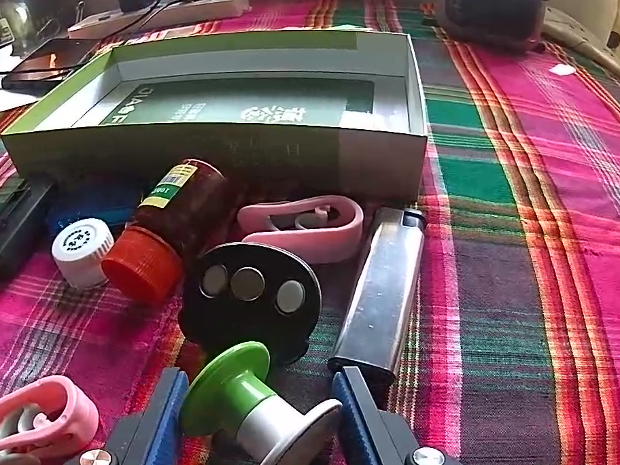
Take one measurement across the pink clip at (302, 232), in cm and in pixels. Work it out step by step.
Actual size ≈ 4.5 cm
Opposite edges: (243, 240), (362, 225)
Size in the image = √((362 - 243)² + (240 - 225)²) = 120 px
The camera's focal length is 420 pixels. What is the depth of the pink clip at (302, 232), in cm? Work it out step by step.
Distance = focal length · actual size / size in the image = 420 · 4.5 / 120 = 15.8 cm
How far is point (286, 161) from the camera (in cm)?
18.5
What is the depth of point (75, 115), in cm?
27.9
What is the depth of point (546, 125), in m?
0.223
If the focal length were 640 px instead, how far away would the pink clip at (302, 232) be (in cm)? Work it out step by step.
Distance = focal length · actual size / size in the image = 640 · 4.5 / 120 = 24.0 cm
